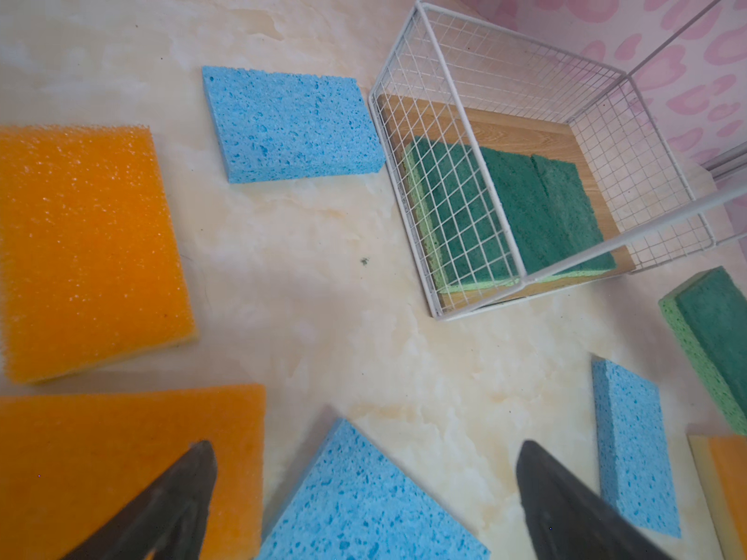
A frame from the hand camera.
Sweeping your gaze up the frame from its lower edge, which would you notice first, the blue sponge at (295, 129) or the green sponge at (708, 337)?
the green sponge

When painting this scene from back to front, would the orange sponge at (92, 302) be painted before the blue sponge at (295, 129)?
no

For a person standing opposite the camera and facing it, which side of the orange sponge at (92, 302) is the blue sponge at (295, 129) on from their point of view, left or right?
left

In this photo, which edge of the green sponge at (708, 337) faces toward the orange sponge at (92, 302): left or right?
left

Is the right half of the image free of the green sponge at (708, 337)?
no

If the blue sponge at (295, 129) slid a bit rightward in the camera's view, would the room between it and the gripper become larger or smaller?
smaller

